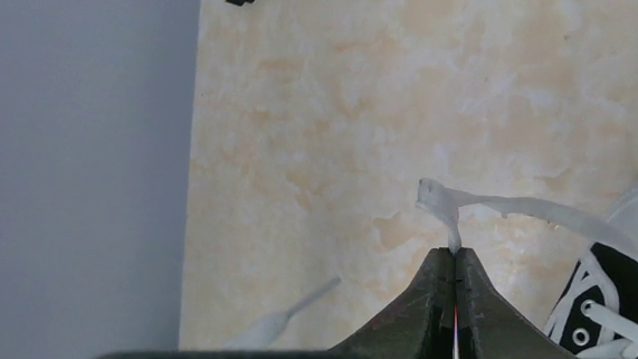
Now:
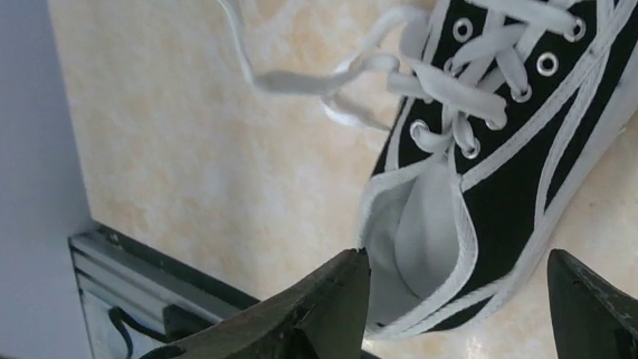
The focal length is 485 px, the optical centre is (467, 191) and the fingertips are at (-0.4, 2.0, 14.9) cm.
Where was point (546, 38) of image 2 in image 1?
out of view
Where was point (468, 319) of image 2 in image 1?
out of view
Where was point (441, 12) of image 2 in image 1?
[563, 317]
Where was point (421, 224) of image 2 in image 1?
out of view
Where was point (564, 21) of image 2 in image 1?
out of view
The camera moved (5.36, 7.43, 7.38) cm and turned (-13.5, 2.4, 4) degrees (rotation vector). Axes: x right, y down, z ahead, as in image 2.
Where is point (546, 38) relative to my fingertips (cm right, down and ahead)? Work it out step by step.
Same point in image 1: out of view, so can't triangulate
Estimated depth ≈ 18.4 cm
Right of the camera = (x − centre x) × depth ÷ focal length = (546 − 467) × 18.4 ÷ 485 = 3.0 cm
Down from the camera = (y − centre y) × depth ÷ focal length = (38 − 191) × 18.4 ÷ 485 = -5.8 cm
From the fingertips = (right, down, depth) − fingertips = (3.0, -5.8, 18.4) − (-0.4, 2.0, 14.9) = (3.4, -7.8, 3.5) cm
Between the fingers? no
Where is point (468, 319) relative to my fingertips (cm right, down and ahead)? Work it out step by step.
Same point in image 1: out of view, so can't triangulate
Estimated depth ≈ 22.9 cm
Right of the camera = (x − centre x) × depth ÷ focal length = (468 − 467) × 22.9 ÷ 485 = 0.0 cm
Down from the camera = (y − centre y) × depth ÷ focal length = (319 − 191) × 22.9 ÷ 485 = 6.0 cm
From the fingertips = (right, down, depth) − fingertips = (0.0, 6.0, 22.9) − (-0.4, 2.0, 14.9) = (0.4, 4.0, 8.0) cm
Between the fingers? no
